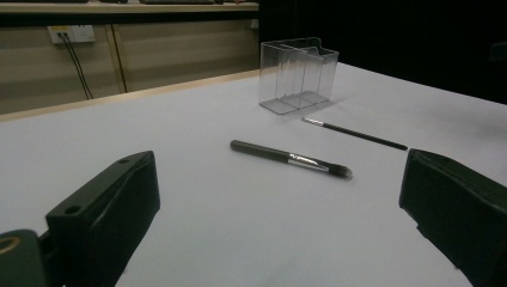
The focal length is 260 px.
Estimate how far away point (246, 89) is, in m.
0.502
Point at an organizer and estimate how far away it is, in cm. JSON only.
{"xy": [298, 63], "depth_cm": 37.5}
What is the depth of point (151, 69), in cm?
151.9
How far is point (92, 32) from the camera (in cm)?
123.8
